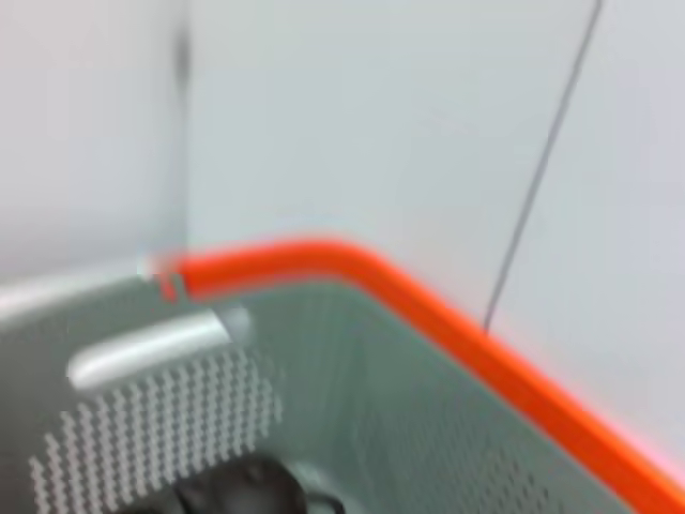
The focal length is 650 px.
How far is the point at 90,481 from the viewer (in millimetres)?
398

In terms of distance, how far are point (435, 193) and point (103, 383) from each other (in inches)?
8.71

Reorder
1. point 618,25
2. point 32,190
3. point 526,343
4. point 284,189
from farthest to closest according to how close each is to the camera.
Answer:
1. point 32,190
2. point 284,189
3. point 526,343
4. point 618,25

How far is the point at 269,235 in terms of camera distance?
0.583 meters

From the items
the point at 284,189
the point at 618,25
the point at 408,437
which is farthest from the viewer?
the point at 284,189

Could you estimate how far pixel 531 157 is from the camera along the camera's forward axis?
33.2cm

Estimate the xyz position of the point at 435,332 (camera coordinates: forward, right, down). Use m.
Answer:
(0.388, 0.051, 0.043)

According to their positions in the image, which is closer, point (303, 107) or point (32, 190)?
point (303, 107)

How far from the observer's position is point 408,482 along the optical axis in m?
0.440

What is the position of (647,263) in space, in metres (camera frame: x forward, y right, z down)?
(0.297, 0.135, 0.001)

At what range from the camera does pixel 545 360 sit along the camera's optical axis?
353mm

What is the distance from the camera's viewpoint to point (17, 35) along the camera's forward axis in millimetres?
586

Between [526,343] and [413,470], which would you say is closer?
[526,343]

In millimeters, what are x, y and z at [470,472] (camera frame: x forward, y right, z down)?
(391, 73, 127)

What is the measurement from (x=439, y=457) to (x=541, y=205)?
6.91 inches

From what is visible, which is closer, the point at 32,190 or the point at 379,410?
the point at 379,410

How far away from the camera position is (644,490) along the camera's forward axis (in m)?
0.301

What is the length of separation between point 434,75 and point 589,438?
213 mm

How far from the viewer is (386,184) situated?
1.412 feet

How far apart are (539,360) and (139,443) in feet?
0.816

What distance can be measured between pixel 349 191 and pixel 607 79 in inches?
8.31

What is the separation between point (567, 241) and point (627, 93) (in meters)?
0.076

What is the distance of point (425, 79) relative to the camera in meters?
0.382
